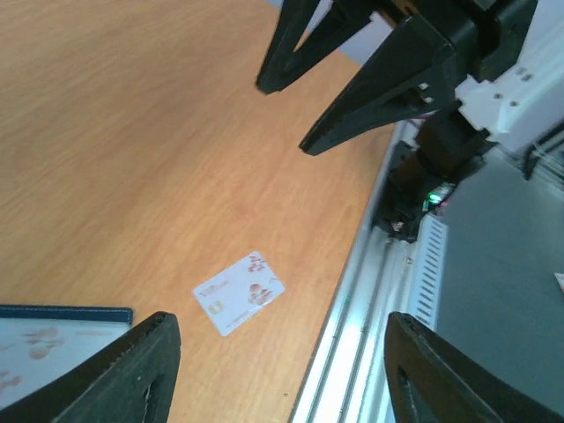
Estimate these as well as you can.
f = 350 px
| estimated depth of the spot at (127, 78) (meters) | 0.437 |
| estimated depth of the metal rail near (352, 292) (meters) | 0.398 |
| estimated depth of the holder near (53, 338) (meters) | 0.262 |
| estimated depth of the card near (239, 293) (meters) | 0.347 |
